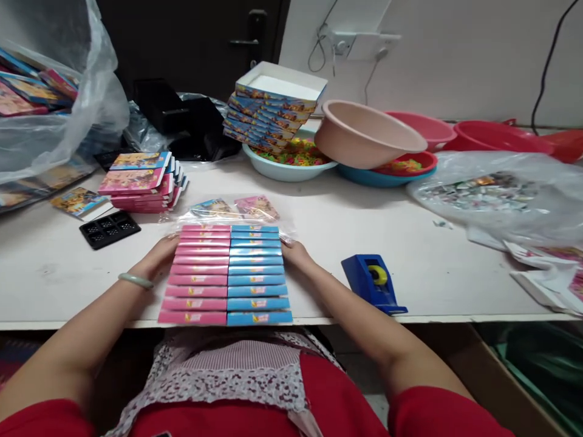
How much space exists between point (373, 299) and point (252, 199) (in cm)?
41.0

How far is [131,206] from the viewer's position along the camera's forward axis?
0.412 metres

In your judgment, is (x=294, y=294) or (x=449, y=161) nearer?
(x=294, y=294)

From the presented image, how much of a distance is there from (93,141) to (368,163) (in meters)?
0.800

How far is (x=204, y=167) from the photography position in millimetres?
619

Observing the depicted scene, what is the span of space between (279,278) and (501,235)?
2.341 ft

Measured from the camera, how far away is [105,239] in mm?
382

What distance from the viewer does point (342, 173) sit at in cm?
73.1

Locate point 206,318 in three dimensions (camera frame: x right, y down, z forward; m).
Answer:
(-0.121, 0.191, 0.259)

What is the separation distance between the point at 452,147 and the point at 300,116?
77.9cm

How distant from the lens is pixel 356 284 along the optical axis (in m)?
0.456

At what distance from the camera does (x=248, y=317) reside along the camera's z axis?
0.916 ft

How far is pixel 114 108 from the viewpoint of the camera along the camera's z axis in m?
0.455

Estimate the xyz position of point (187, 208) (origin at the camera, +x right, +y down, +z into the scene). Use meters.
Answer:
(-0.291, -0.039, 0.495)

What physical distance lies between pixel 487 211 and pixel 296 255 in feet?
2.080

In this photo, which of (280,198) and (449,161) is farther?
(449,161)

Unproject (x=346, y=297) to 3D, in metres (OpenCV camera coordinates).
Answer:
(0.088, 0.177, 0.362)

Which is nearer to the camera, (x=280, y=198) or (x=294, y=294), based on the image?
(x=294, y=294)

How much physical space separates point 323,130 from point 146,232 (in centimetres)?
63.2

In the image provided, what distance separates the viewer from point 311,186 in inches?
26.99

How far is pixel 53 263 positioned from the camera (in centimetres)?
32.9
